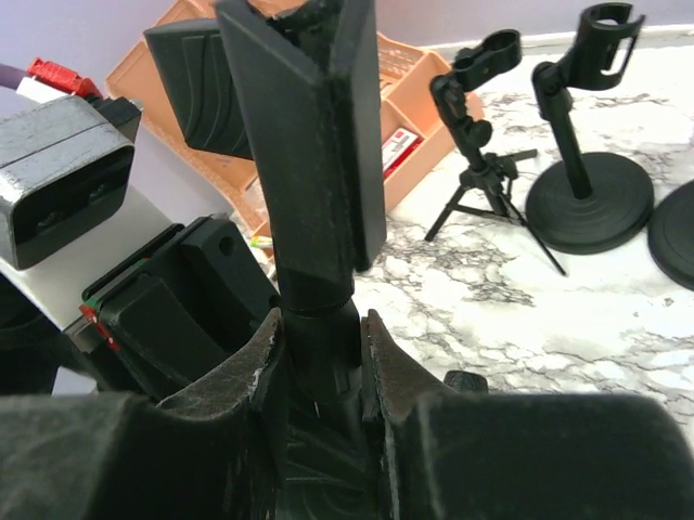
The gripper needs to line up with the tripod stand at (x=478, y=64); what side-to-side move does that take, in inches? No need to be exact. 4 inches to the right.
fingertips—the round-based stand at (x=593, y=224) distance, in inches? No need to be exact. 13 inches.
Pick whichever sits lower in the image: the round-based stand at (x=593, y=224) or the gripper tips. The gripper tips.
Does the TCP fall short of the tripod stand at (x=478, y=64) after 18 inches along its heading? No.
